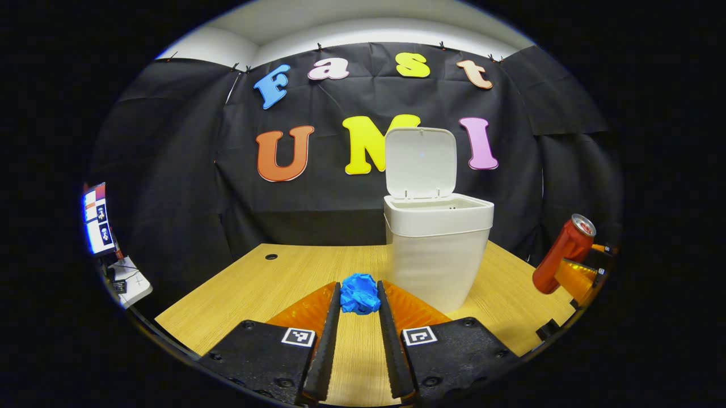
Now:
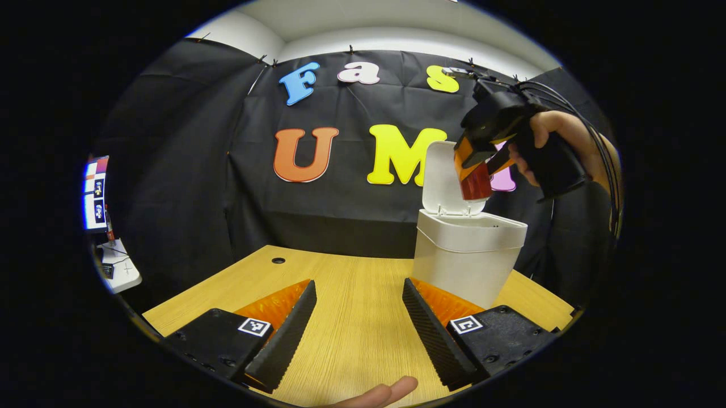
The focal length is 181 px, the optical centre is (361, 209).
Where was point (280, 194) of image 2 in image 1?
[267, 194]
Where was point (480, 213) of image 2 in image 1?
[451, 195]
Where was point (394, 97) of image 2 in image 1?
[364, 88]
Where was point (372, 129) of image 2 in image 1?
[345, 122]
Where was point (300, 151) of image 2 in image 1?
[280, 151]
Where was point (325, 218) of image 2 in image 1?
[310, 212]
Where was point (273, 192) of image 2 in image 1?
[260, 193]
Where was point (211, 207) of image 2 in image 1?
[207, 214]
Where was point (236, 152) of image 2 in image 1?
[222, 160]
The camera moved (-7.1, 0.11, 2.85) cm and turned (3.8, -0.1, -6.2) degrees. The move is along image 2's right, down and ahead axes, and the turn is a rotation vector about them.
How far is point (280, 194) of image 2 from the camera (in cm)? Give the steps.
Same point in image 1: (267, 194)
Lens distortion: too large to triangulate
Estimated depth ≈ 71.5 cm
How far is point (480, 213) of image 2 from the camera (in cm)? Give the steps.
Same point in image 1: (451, 195)
Lens distortion: too large to triangulate
Estimated depth ≈ 39.4 cm
